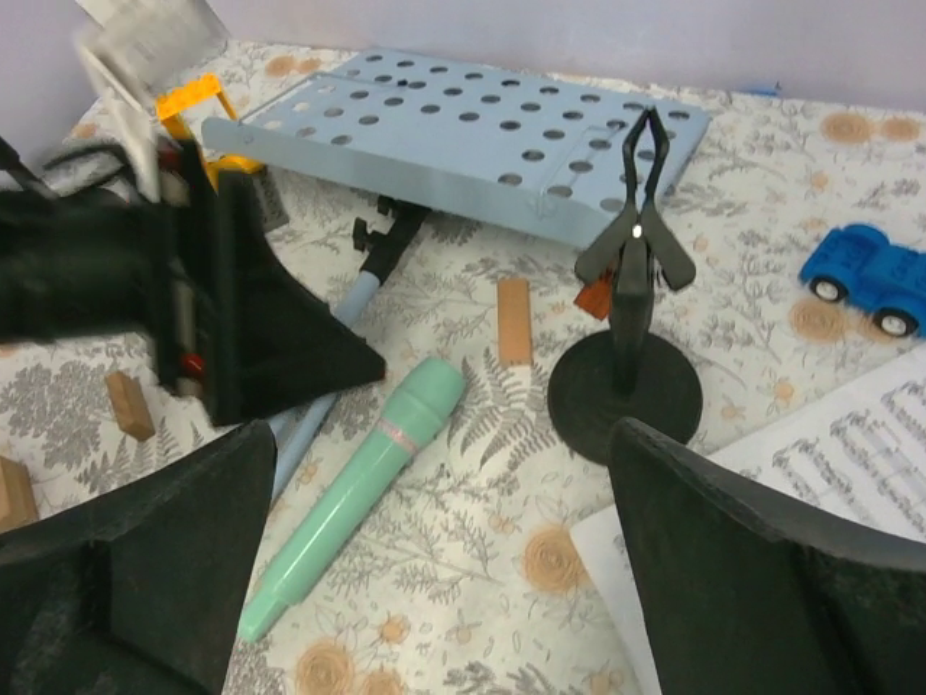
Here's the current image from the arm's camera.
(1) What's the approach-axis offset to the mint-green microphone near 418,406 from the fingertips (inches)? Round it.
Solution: approx. 7 inches
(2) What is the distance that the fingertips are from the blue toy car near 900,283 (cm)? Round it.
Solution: approx. 42 centimeters
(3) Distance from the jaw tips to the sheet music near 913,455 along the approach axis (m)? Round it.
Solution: approx. 0.13 meters
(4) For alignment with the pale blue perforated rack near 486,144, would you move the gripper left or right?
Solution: right
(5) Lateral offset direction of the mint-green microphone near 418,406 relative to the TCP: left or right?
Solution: left
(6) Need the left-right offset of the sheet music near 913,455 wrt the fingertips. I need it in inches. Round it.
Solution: right by 12 inches
